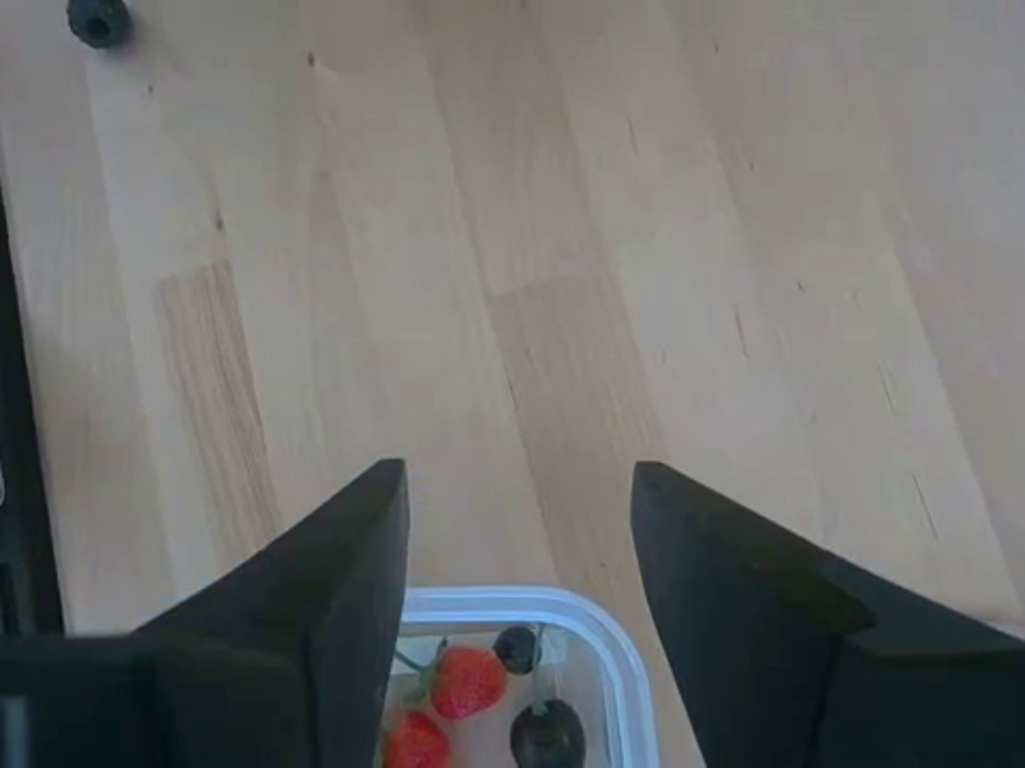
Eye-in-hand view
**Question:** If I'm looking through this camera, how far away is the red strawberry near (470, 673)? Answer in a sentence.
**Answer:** That's 229 millimeters.

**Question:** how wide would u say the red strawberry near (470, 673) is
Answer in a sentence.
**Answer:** It's about 24 millimeters across.

